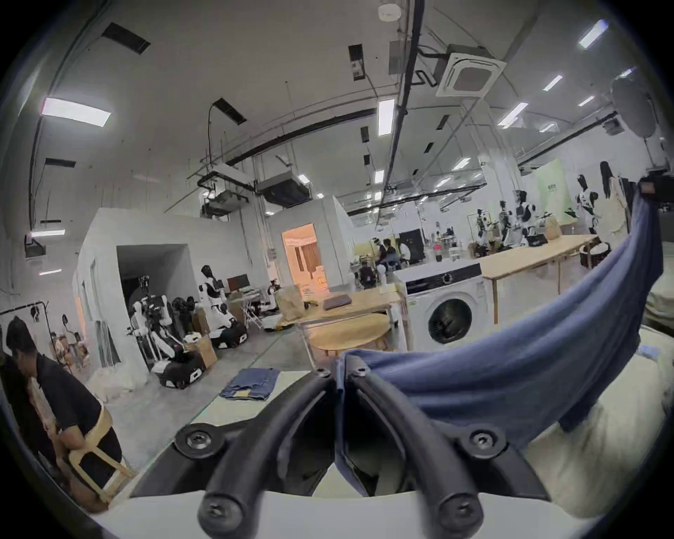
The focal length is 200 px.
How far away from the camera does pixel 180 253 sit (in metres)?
3.945

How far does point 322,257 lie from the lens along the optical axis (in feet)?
20.743

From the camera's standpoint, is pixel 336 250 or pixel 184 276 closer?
pixel 184 276

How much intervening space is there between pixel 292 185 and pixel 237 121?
95.81 inches

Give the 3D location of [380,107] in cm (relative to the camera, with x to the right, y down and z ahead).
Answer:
(72.6, -276.4, 260.2)

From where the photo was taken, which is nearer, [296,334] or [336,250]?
[296,334]

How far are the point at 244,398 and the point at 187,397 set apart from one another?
1777 mm

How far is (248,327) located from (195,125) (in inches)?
207.40

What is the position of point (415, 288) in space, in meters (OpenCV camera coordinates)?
(0.501, 0.121, 1.226)

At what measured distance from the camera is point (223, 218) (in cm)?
567.9

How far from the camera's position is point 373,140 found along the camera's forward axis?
6.607 metres

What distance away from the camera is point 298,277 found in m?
6.970

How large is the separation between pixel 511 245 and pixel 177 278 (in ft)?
27.609

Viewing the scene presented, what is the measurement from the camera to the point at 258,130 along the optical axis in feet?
14.724

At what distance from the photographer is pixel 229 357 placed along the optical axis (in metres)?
2.675

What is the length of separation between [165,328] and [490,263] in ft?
12.555

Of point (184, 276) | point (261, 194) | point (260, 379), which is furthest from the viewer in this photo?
point (261, 194)

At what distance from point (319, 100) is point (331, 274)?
16.750 feet

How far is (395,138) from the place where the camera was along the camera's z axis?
4.146 m

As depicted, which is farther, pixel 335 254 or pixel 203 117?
pixel 335 254

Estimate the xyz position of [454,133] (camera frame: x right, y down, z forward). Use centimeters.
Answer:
(418.5, -487.2, 523.9)

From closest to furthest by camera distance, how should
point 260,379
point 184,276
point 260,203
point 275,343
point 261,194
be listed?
point 260,379 → point 275,343 → point 184,276 → point 261,194 → point 260,203

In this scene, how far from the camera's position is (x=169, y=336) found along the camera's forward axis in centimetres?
198.6
